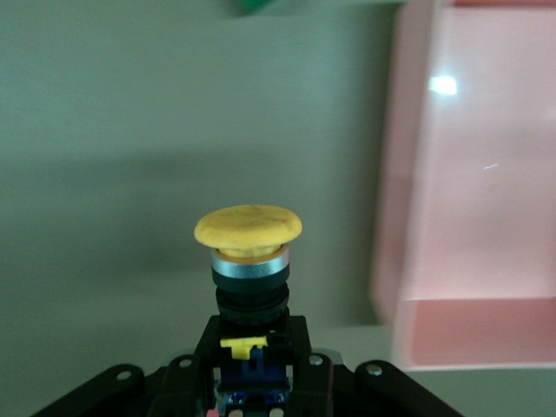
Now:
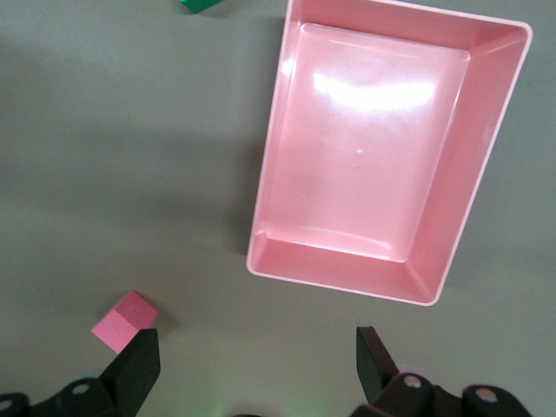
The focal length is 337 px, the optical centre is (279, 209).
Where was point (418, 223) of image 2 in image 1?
out of view
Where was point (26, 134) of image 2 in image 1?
[15, 225]
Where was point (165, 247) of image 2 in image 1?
hidden
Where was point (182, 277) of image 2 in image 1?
hidden
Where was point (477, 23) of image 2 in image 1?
out of view
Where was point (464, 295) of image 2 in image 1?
out of view
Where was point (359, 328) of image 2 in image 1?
on the gripper
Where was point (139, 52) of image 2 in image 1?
[171, 82]
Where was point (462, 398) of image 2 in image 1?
on the gripper
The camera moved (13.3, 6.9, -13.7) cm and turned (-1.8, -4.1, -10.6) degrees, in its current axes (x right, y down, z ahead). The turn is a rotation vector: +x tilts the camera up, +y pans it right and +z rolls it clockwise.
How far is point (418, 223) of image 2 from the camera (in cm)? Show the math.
Match in image 1: out of view, so can't triangulate
Depth ≈ 48.8 cm
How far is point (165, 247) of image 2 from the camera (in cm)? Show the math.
Match in image 1: hidden, so can't triangulate
Depth ≈ 52.6 cm
